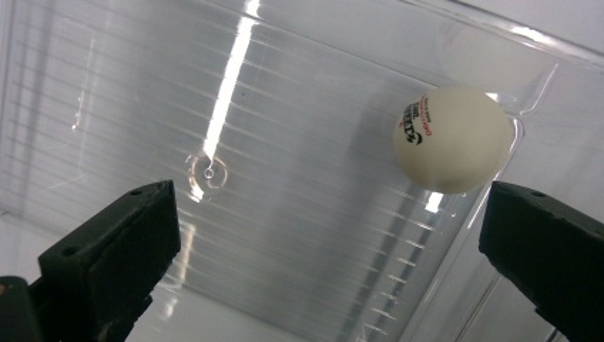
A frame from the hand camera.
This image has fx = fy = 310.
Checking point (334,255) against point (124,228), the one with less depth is point (124,228).
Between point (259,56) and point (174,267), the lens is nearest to point (259,56).
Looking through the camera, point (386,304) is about 7 in away.
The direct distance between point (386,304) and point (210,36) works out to 6 in.
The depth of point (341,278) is 7 in.
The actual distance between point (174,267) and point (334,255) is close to 4 in.
